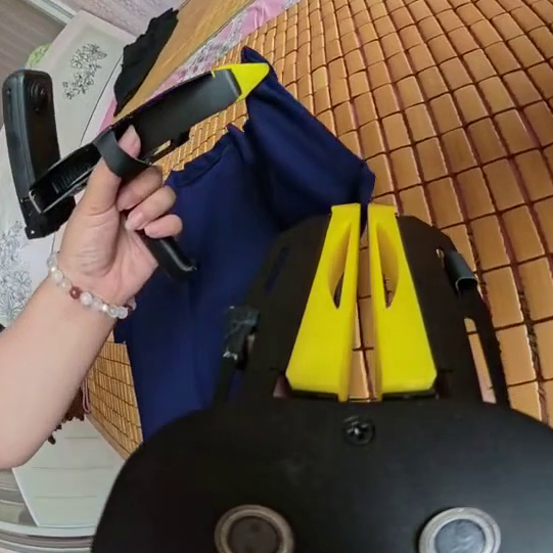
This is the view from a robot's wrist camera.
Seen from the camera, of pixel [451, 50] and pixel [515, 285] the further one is pixel [451, 50].
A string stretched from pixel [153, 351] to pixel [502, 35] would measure 666 mm.
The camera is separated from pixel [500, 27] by 152 mm.
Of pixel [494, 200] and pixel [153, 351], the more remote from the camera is pixel [153, 351].
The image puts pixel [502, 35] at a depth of 153 mm.
